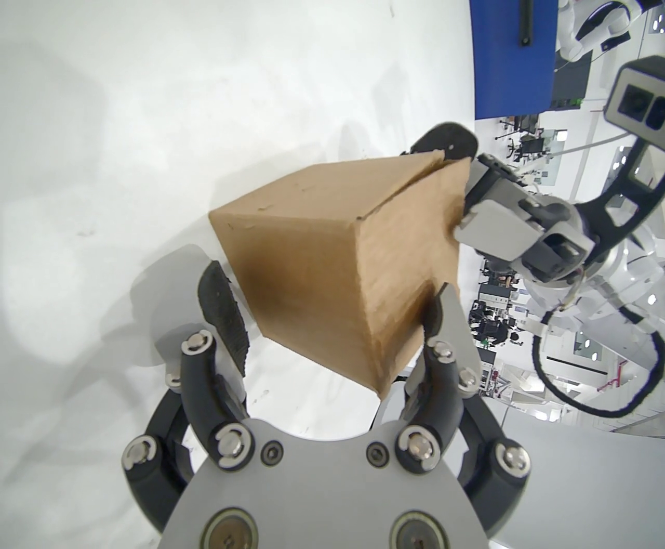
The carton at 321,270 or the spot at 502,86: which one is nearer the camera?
The carton at 321,270

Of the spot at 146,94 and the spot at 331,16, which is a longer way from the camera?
The spot at 331,16

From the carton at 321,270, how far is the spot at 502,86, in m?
0.611 meters

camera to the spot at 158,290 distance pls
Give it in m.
0.100 meters

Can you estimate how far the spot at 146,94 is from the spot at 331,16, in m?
0.132 meters

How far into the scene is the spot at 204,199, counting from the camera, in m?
0.107 meters

